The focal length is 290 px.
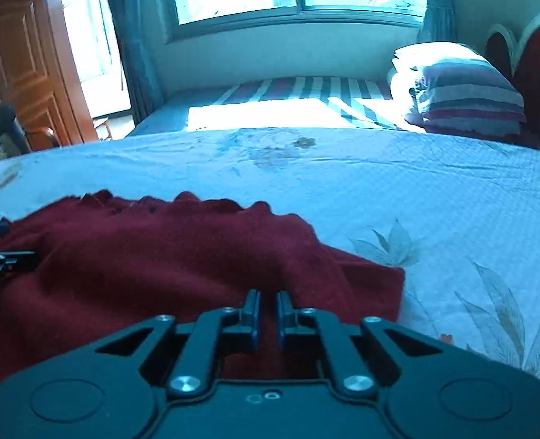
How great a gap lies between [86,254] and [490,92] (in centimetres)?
120.7

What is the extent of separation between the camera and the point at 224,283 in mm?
155

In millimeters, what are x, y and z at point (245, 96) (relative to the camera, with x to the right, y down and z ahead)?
(-129, -645, 1444)

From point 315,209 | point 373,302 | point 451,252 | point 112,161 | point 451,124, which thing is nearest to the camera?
point 373,302

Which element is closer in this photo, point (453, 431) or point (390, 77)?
point (453, 431)

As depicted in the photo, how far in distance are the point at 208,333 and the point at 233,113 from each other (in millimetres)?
1280

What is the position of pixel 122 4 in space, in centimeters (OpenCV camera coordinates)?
(-90.7, -133.6, 126.1)

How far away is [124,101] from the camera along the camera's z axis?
125.01 inches

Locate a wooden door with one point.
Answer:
[21,66]

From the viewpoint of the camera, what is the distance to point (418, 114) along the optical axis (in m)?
0.947

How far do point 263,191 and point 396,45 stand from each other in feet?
5.354

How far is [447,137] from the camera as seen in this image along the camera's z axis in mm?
343

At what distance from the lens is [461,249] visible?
19.1cm

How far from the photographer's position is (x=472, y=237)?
19.9cm

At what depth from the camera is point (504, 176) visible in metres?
0.258

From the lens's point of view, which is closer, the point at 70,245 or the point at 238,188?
the point at 70,245

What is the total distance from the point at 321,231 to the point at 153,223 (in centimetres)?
12.6

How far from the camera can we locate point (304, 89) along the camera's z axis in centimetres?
142.6

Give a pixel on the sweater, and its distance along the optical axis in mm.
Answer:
[143,270], 155 mm
